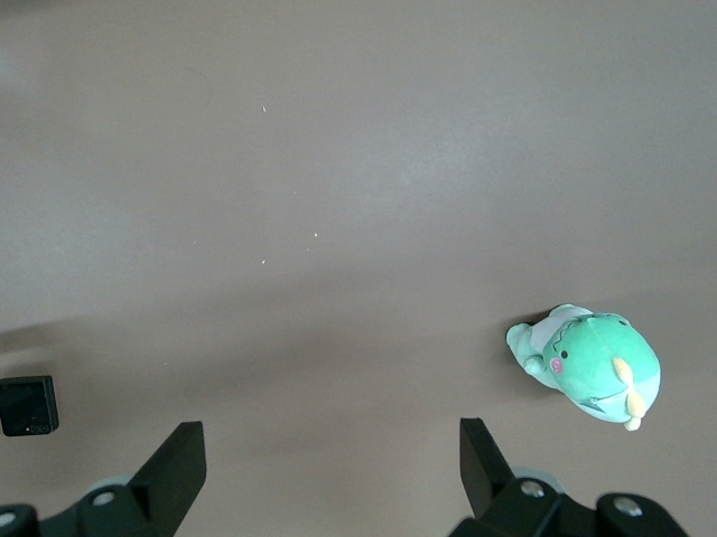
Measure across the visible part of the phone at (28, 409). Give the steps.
Actual size ≈ 8.8 cm
Opposite edges: (26, 376), (30, 435)
Apparent size = √((30 − 26)² + (435 − 376)²) = 59 px
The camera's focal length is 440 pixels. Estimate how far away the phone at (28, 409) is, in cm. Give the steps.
Depth = focal length × actual size / apparent size = 440 × 8.8 / 59 = 65.6 cm
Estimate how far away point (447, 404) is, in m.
0.615
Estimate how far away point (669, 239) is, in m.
0.578
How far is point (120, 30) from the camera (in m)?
0.556
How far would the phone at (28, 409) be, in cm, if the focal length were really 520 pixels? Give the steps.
Depth = focal length × actual size / apparent size = 520 × 8.8 / 59 = 77.6 cm
